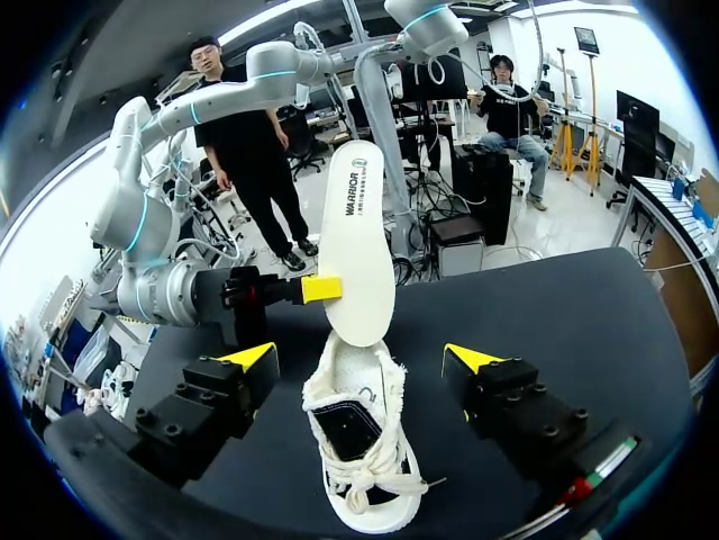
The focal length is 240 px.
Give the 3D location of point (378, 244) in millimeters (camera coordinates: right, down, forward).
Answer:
(17, -20, 243)

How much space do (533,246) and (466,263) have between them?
28.05 inches

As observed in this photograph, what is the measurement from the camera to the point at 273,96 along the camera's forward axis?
16.72 inches

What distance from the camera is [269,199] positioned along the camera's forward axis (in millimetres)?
1449

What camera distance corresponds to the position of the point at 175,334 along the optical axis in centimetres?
41.7

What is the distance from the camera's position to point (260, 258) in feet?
6.522

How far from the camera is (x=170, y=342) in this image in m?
0.402

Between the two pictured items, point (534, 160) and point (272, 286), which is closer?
point (272, 286)

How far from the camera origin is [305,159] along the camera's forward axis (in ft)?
11.612

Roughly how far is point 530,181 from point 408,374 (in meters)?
2.063

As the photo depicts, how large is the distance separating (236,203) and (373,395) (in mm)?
3474

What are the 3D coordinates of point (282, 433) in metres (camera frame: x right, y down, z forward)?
(-0.103, 0.220, 0.239)

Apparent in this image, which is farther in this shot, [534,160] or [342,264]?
[534,160]

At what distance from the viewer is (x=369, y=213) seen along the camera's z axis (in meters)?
0.247

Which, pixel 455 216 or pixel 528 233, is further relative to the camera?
pixel 528 233

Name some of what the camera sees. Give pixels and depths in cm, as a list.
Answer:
- white insole (360, 246): 24.6 cm
- shoe (360, 449): 15.3 cm

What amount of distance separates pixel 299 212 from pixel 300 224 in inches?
3.88

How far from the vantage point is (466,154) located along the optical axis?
3.884ft
